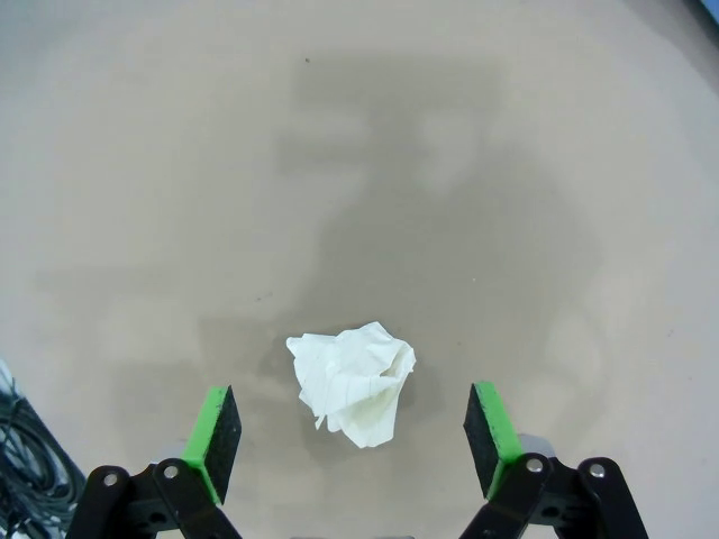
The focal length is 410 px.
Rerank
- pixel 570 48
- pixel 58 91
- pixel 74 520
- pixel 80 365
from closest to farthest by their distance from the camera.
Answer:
pixel 74 520 → pixel 570 48 → pixel 58 91 → pixel 80 365

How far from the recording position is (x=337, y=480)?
19.6 centimetres

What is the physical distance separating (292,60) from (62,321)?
0.18m

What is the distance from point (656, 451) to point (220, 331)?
0.818 feet

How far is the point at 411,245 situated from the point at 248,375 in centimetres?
9.5

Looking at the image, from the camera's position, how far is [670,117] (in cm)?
13.2

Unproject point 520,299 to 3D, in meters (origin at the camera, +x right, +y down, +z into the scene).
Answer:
(0.067, 0.008, 0.161)

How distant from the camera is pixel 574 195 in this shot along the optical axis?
0.484 ft

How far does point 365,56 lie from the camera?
0.14 meters

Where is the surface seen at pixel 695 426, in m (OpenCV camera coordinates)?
(0.201, 0.087, 0.173)

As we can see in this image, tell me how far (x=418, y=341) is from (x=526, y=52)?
12.8cm

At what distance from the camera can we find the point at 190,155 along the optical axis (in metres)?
0.16

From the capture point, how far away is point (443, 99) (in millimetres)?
142

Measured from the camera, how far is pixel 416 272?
16.2 cm

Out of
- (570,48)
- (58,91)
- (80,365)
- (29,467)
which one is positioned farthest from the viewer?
(29,467)

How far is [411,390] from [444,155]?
0.332 ft

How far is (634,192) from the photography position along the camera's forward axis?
14.4 centimetres

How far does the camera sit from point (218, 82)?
0.15 metres

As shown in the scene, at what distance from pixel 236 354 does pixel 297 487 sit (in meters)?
0.09

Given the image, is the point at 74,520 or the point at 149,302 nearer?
the point at 74,520

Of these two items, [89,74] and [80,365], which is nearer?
[89,74]

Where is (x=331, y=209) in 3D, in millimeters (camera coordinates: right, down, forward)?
(-11, -28, 158)

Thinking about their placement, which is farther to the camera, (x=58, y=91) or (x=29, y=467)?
(x=29, y=467)
